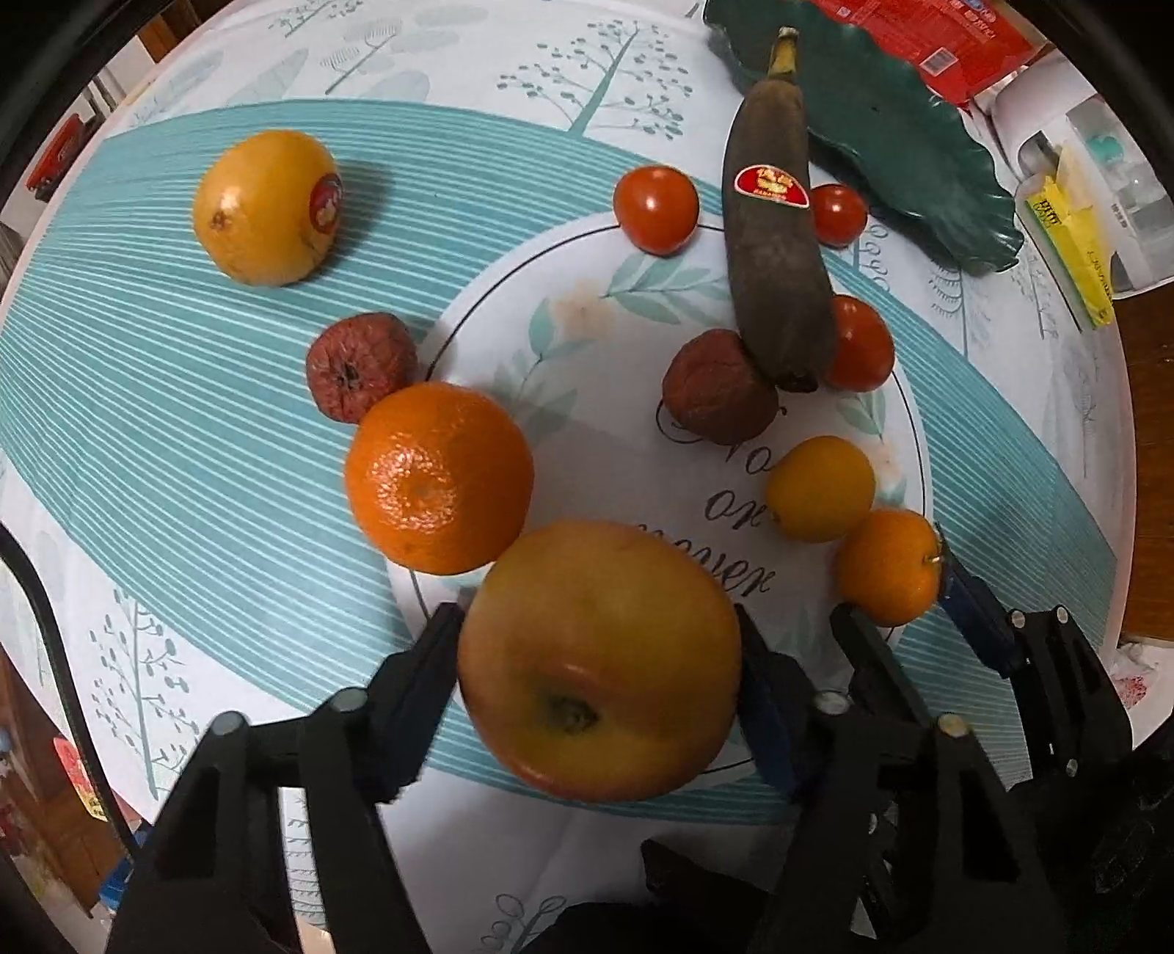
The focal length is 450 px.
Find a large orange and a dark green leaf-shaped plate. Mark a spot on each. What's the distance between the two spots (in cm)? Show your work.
Large orange: at (438, 465), depth ~ 8.9 cm
Dark green leaf-shaped plate: at (910, 180), depth ~ 12.2 cm
Gap in the image plane ~ 22.1 cm
Depth gap = 12.2 - 8.9 = 3.3 cm
Straight-line distance = sqrt(gap in the image plane**2 + depth gap**2) = sqrt(22.1**2 + 3.3**2) = 22.3 cm
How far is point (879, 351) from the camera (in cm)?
11.6
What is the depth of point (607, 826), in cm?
12.7
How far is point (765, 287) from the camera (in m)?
0.101
